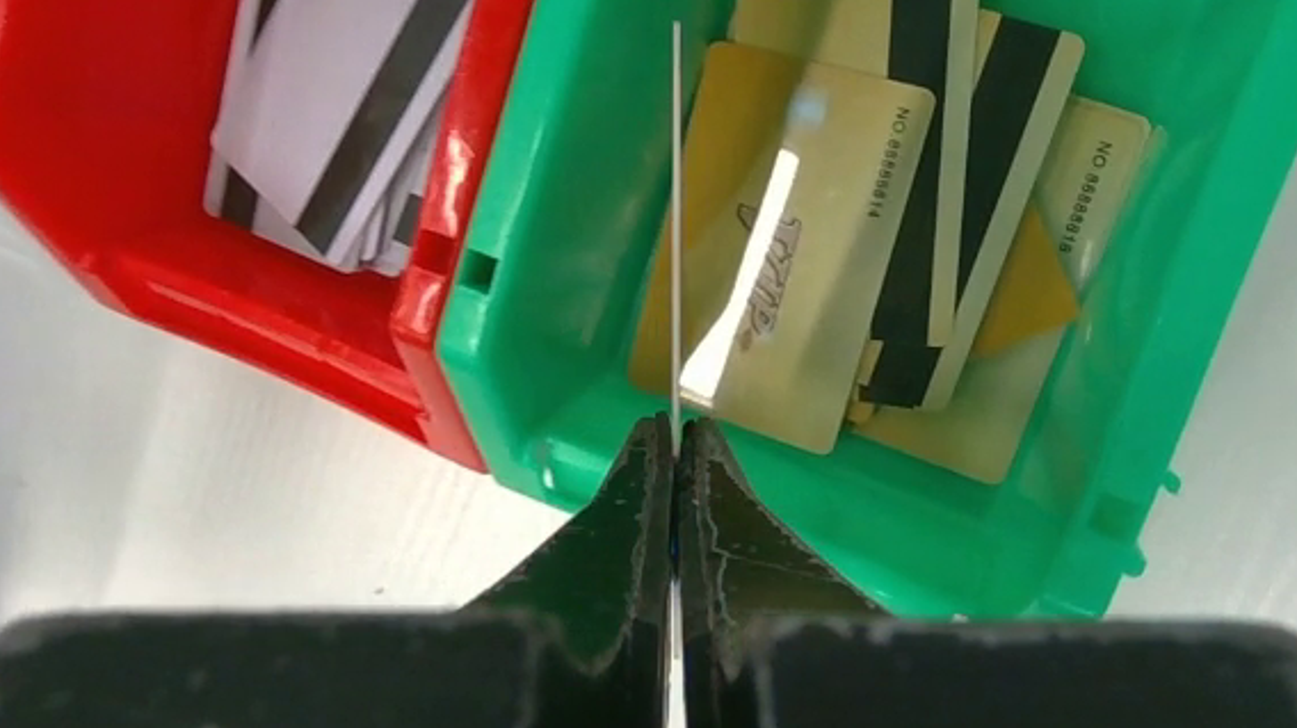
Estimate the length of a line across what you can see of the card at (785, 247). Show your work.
Real size ≈ 4.8 cm
Endpoints: (683, 220), (884, 274)
Size in pixels = √((884 - 683)² + (274 - 220)²) = 208 px
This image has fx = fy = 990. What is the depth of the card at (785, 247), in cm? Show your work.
Distance = focal length × real size / size in pixels = 990 × 4.8 / 208 = 22.8 cm
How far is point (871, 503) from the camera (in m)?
0.217
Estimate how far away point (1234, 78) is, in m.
0.152
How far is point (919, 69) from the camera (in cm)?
21.4
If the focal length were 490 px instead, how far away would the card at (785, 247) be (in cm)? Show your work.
Distance = focal length × real size / size in pixels = 490 × 4.8 / 208 = 11.3 cm
